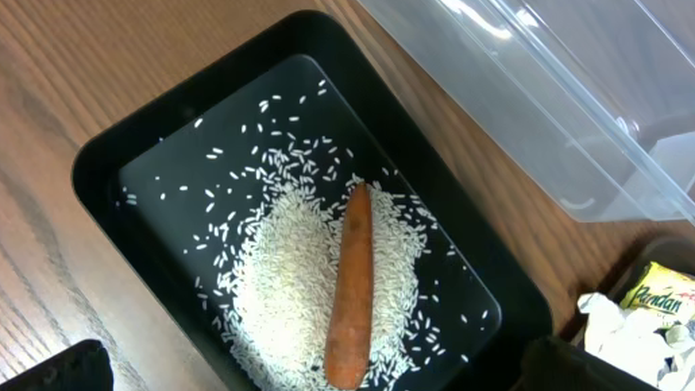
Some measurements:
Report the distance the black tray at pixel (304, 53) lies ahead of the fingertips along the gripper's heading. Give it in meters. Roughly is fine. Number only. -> 0.25
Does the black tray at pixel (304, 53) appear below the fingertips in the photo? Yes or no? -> no
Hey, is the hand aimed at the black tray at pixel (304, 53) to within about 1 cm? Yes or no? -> no
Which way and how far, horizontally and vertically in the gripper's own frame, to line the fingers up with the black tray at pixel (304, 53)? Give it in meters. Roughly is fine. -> left: 0.01 / up: 0.03
